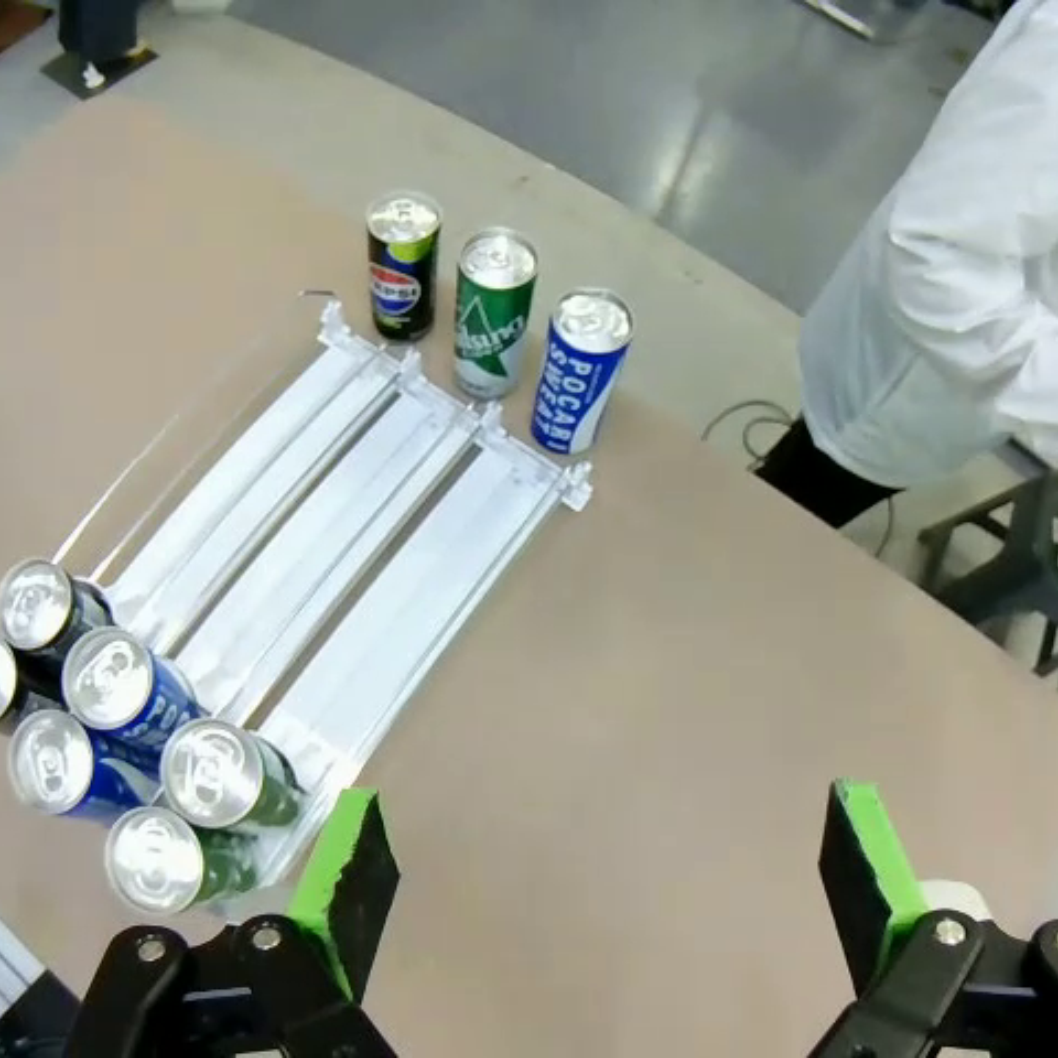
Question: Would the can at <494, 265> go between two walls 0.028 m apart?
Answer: No.

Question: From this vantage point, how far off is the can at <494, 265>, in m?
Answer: Maybe 0.480 m.

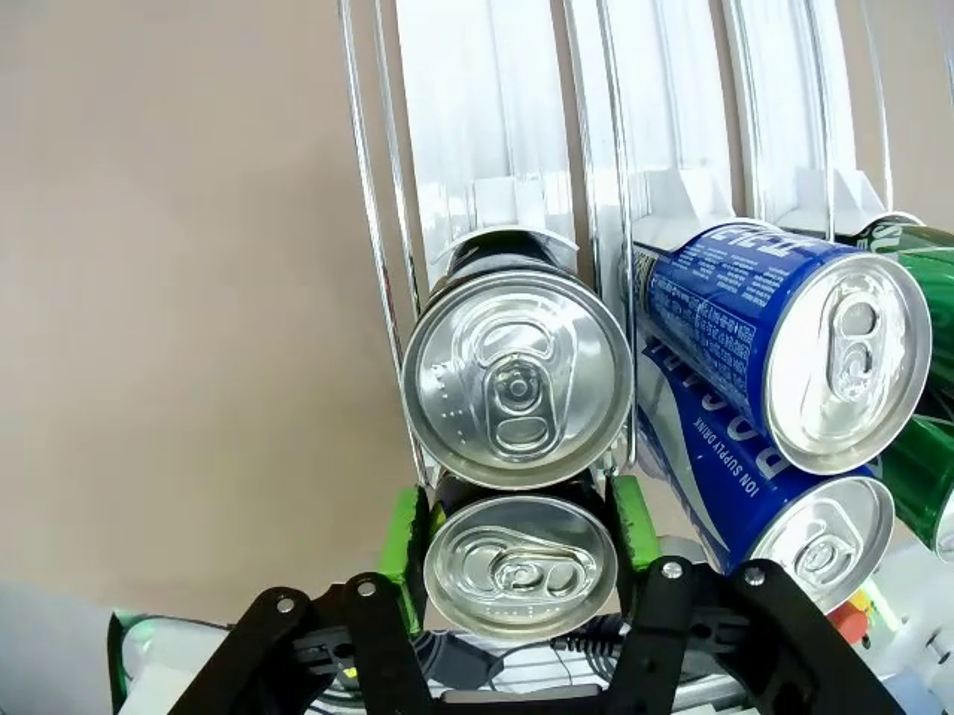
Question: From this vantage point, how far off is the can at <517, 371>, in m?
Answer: Maybe 0.119 m.

